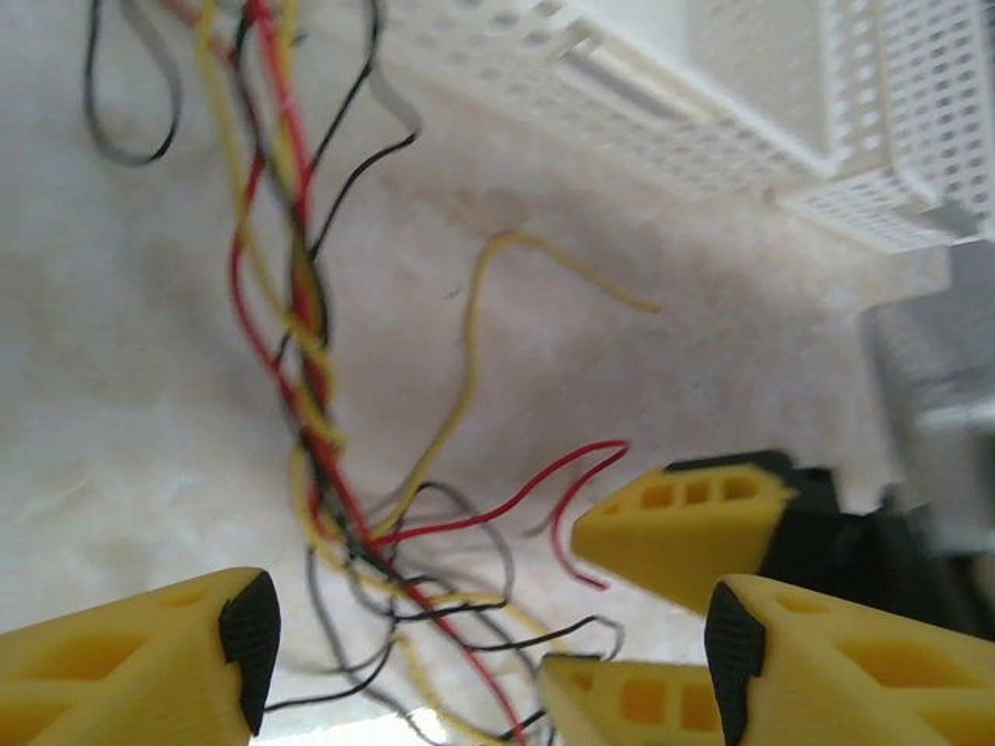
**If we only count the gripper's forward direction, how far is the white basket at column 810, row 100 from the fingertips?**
26.8 centimetres.

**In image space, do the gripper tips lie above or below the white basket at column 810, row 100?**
Below.

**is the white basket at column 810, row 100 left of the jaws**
No.

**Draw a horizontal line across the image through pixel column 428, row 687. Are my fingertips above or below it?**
Above.

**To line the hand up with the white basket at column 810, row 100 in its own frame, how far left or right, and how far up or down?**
16.1 centimetres right and 6.4 centimetres up.

